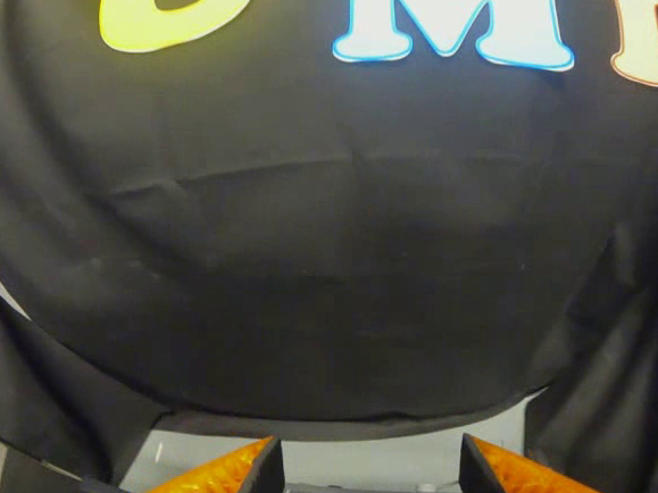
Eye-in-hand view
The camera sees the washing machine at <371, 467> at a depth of 90 centimeters.
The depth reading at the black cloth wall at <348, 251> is 67 centimeters.
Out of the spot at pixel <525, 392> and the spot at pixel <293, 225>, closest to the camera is the spot at pixel <293, 225>.
